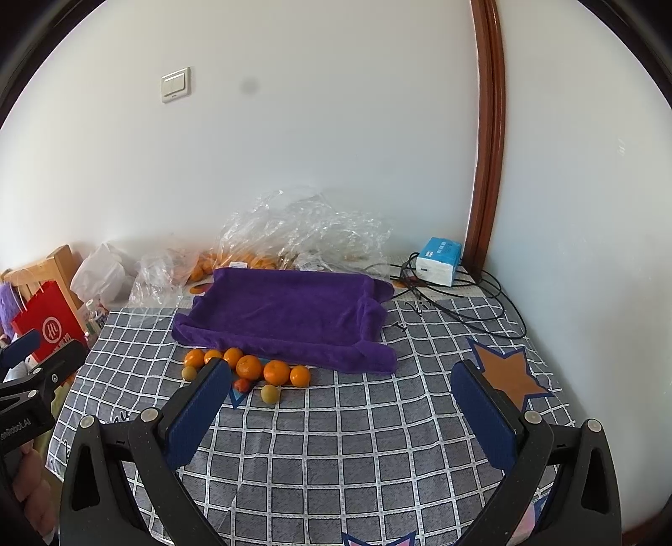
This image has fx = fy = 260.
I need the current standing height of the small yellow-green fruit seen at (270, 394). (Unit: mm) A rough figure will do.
16 mm.
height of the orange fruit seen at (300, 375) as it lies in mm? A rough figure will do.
18 mm.
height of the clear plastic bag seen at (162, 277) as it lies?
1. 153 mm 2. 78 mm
2. 78 mm
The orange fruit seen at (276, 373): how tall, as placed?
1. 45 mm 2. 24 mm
2. 24 mm
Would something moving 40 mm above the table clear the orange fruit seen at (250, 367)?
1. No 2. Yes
2. Yes
